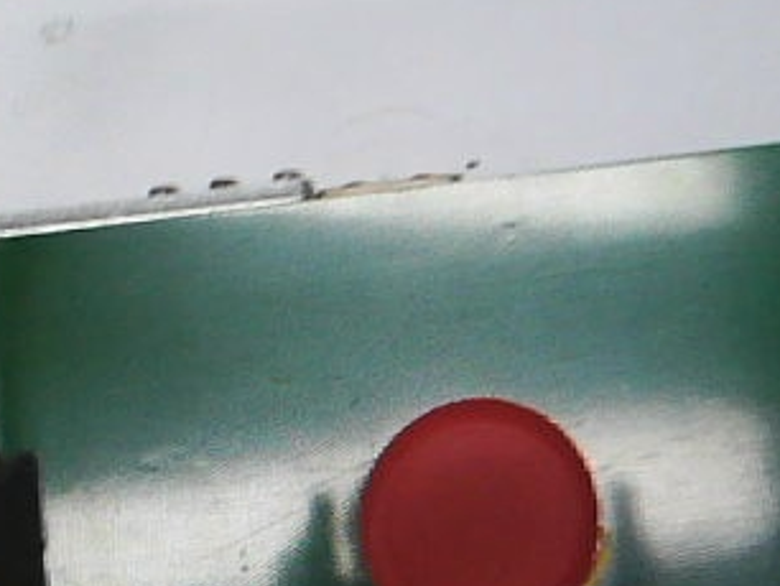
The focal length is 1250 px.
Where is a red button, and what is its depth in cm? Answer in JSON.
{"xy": [483, 521], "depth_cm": 18.2}
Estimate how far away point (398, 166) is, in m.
0.352
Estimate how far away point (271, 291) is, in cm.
27.4
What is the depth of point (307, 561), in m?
0.263
